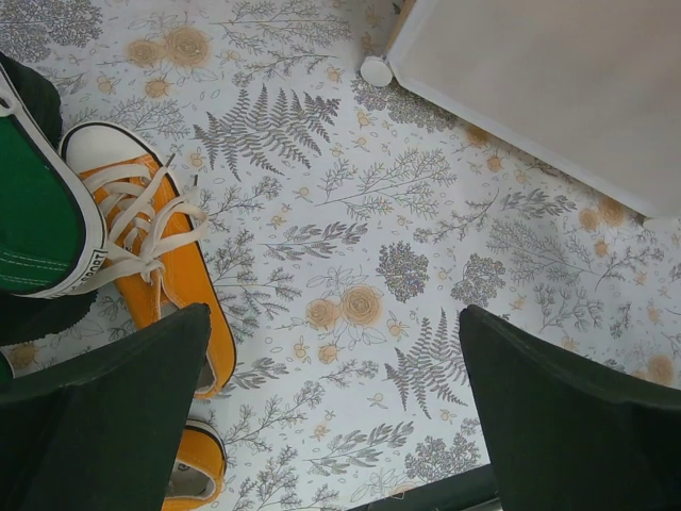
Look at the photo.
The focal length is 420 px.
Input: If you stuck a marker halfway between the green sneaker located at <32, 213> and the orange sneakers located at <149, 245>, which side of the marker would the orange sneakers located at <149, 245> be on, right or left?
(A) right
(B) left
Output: A
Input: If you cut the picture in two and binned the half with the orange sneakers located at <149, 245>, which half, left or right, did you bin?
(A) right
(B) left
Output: B
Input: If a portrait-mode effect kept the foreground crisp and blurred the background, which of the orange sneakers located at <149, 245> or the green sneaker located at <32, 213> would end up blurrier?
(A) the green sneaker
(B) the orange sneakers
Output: B
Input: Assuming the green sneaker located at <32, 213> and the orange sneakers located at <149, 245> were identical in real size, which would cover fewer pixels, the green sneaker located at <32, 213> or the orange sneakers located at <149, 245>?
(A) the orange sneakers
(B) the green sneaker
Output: A
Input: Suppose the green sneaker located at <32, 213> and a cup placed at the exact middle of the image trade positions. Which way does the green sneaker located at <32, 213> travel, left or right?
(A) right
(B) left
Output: A
